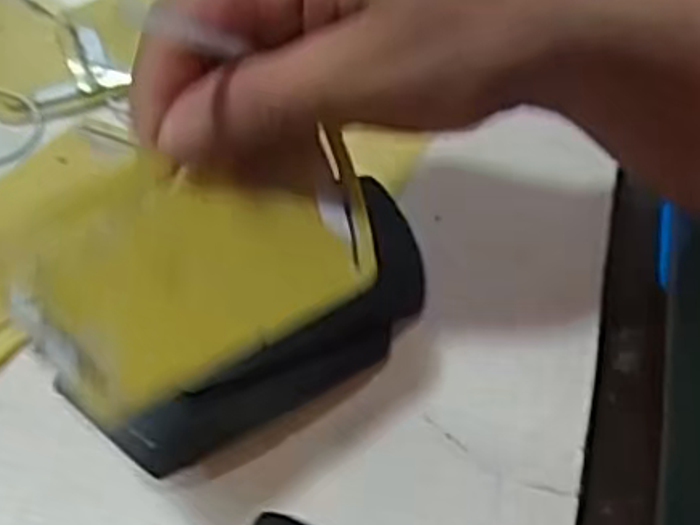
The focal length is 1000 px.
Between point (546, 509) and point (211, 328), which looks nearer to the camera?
point (211, 328)

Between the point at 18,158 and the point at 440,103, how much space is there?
0.18 meters

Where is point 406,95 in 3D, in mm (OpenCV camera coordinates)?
(15, -44, 268)

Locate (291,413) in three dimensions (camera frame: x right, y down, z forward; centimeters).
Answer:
(-1.9, 4.8, 31.9)

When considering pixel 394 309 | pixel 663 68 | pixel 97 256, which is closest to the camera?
pixel 97 256

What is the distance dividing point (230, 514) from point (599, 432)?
0.403 ft

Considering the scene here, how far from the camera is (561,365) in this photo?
33.8 cm

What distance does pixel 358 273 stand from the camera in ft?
0.94

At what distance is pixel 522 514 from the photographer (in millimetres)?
302

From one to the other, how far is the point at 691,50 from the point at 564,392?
0.375 ft

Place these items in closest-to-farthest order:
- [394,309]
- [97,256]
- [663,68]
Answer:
[97,256] → [663,68] → [394,309]

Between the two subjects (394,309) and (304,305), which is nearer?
(304,305)

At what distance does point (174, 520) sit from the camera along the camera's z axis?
0.962ft

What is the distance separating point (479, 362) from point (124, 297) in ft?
0.44

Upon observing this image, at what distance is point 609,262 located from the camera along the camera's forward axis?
37.5 centimetres

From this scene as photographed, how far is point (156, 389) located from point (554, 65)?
137 millimetres

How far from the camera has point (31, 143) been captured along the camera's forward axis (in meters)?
0.38

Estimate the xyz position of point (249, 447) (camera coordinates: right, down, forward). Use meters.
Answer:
(-0.031, 0.057, 0.310)

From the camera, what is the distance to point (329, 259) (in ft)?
0.93

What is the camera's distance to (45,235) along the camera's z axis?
0.25 meters

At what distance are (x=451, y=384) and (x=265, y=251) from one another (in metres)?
0.09

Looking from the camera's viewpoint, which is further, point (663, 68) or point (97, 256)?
point (663, 68)

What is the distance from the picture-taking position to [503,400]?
0.33 m
